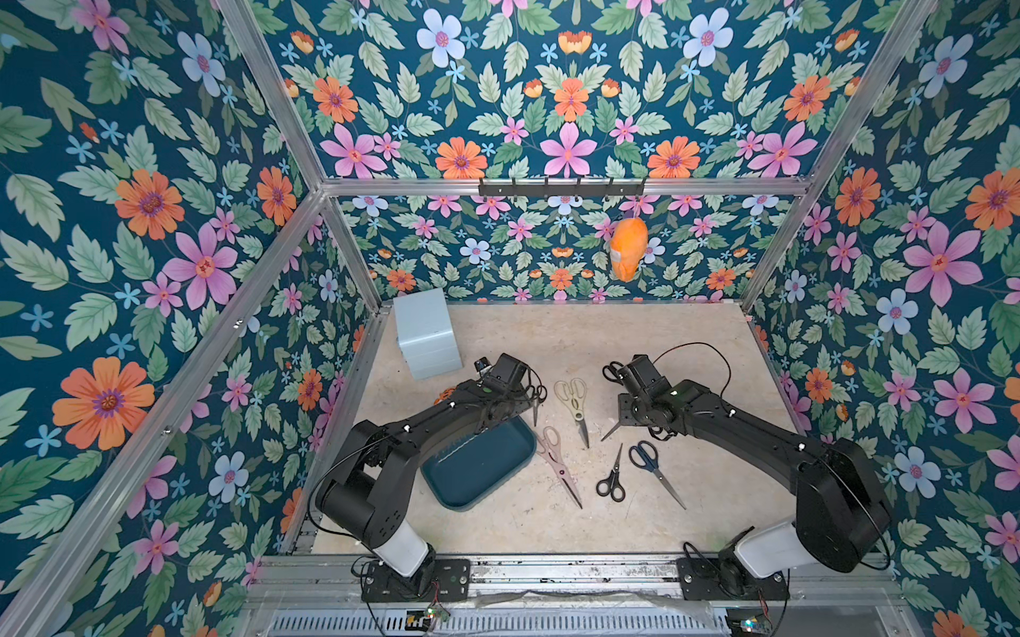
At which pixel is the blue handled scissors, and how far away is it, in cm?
(644, 454), 90.8 cm
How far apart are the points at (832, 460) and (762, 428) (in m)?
0.081
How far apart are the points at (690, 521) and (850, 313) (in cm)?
57.9
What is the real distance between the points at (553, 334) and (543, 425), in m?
0.296
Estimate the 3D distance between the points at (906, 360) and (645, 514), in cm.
58.3
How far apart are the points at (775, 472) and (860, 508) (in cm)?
8.9
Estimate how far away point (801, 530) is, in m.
0.474
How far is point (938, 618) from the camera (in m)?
0.670
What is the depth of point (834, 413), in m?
0.911
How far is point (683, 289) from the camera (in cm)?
123.7
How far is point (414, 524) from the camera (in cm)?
82.5
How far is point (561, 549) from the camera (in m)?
0.786
